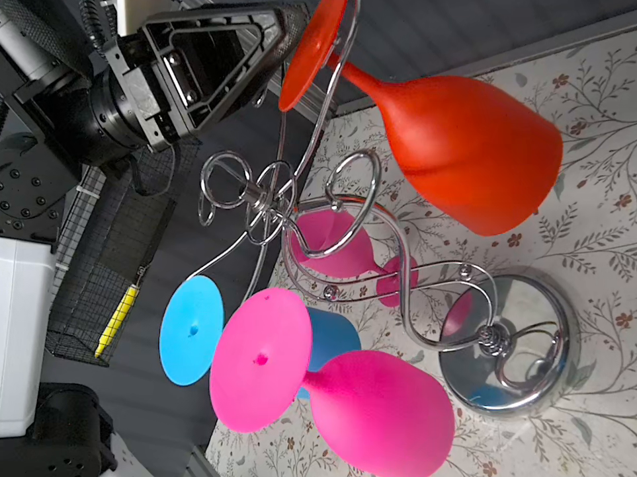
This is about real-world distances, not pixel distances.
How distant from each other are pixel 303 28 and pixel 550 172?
18.3 centimetres

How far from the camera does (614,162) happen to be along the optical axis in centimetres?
47.4

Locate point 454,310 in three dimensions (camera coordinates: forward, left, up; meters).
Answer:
(0.518, -0.157, -0.080)

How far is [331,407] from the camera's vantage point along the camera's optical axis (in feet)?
0.881

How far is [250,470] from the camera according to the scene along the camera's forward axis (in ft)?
2.374

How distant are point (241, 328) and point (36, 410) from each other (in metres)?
0.298

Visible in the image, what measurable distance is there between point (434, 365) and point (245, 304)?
0.346 metres

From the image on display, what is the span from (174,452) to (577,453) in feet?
2.467

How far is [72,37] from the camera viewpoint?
312 millimetres

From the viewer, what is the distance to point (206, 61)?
28.6 cm

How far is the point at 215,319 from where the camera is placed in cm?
29.9

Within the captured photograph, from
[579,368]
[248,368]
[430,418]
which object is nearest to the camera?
[248,368]

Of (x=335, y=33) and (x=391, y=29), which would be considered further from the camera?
(x=391, y=29)

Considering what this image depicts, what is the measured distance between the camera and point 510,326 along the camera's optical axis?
18.24 inches

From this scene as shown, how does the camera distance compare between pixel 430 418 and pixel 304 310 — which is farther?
pixel 430 418

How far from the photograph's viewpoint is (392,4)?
68.6cm

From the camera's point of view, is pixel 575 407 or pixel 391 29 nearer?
pixel 575 407

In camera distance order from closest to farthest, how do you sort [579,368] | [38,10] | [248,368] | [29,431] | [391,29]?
1. [248,368]
2. [38,10]
3. [29,431]
4. [579,368]
5. [391,29]

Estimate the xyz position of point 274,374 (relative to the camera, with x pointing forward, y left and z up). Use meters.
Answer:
(0.221, 0.023, -0.065)

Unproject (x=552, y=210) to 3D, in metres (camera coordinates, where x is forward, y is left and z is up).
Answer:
(0.504, -0.255, 0.026)

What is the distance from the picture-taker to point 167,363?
308mm

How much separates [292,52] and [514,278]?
1.083ft

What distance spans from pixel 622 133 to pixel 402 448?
0.399 metres
